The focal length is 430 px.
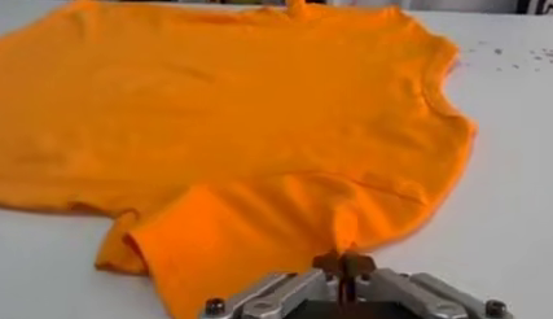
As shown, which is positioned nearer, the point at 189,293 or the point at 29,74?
the point at 189,293

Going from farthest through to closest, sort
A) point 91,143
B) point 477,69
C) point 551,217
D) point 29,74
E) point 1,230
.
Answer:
point 29,74 > point 477,69 > point 91,143 > point 1,230 > point 551,217

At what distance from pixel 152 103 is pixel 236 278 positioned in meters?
0.204

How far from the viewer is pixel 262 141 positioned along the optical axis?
329 mm

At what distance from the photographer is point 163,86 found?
0.415 m

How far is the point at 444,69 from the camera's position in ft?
1.336

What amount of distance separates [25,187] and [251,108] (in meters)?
0.175

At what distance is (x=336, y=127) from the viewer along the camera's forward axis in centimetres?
33.8

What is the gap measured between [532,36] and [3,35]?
656 mm

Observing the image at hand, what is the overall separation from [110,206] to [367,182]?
0.535 feet

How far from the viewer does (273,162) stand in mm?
306

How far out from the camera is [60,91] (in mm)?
422

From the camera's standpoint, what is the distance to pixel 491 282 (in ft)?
0.681

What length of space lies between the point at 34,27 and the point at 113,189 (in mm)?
386

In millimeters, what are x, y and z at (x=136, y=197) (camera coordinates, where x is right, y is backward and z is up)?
(-89, -282, -24)

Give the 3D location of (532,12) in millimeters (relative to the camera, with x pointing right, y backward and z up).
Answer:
(923, -1431, 530)

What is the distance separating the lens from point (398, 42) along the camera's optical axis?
466 millimetres

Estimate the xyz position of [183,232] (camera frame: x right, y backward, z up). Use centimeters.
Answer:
(-5.5, -26.0, -4.4)

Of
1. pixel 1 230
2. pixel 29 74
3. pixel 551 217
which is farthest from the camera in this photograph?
pixel 29 74

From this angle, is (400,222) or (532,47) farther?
(532,47)

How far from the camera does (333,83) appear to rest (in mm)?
397

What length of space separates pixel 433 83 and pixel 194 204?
24.5 cm

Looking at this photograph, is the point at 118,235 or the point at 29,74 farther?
the point at 29,74
